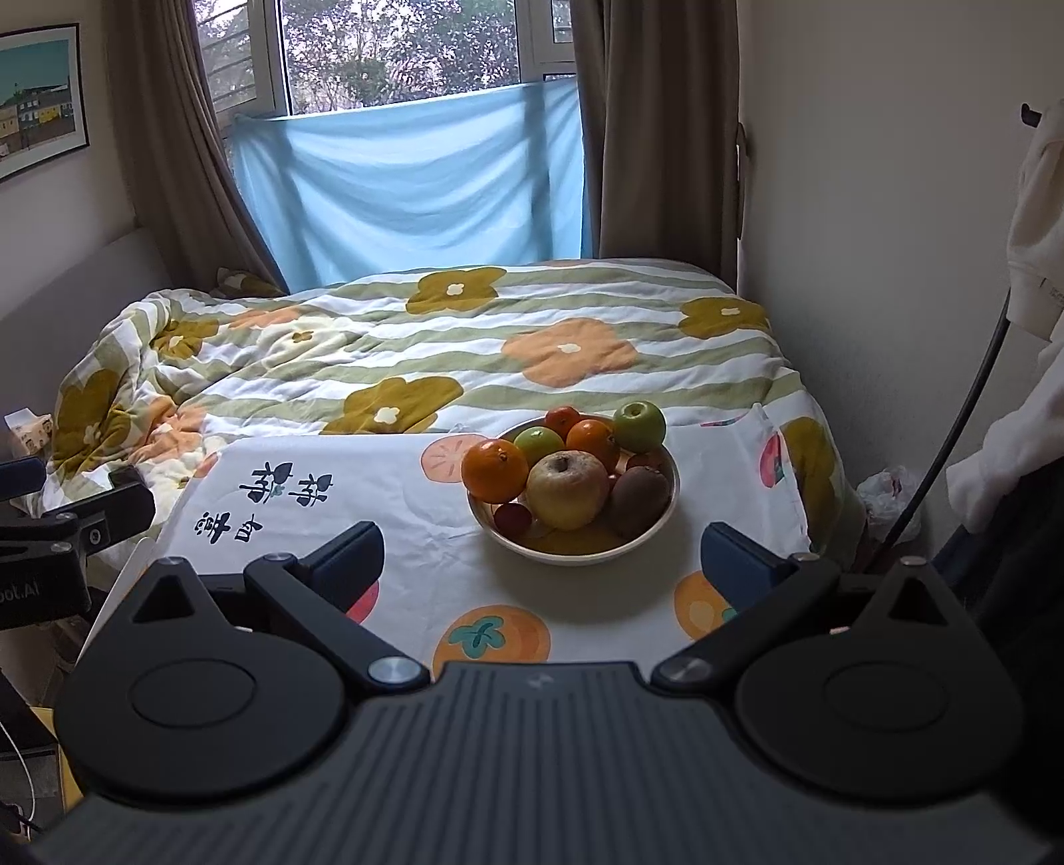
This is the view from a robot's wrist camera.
Locate a yellowish apple with one point.
(569, 490)
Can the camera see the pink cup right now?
Nope
Can the camera see the kiwi right now?
Yep
Find a small red fruit and give the pixel.
(514, 518)
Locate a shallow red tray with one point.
No shallow red tray visible
